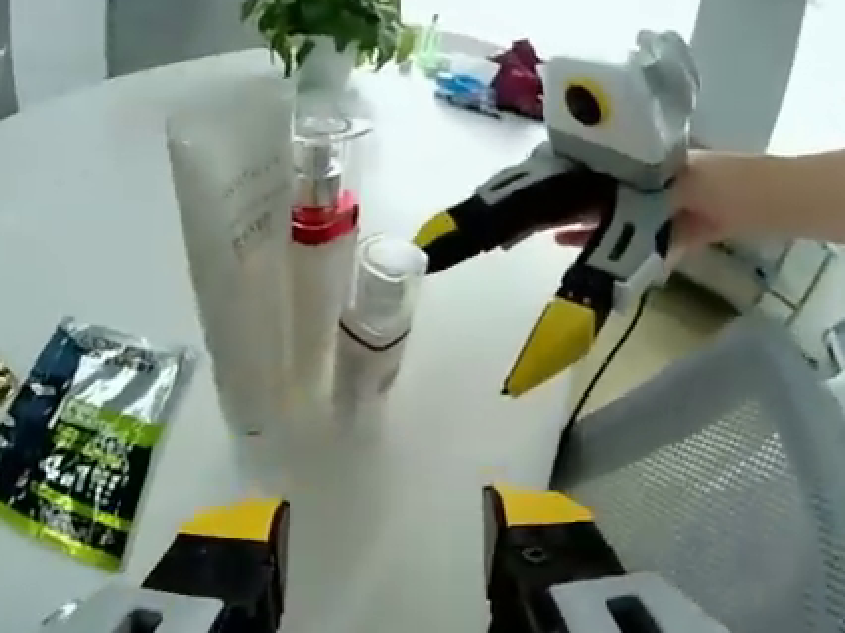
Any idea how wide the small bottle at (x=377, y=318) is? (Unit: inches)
Around 1.2 in

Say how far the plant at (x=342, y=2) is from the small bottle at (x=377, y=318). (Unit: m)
Around 0.826 m

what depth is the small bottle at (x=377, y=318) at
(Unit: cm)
Around 18.1 cm

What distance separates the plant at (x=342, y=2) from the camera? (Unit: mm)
Around 718 mm

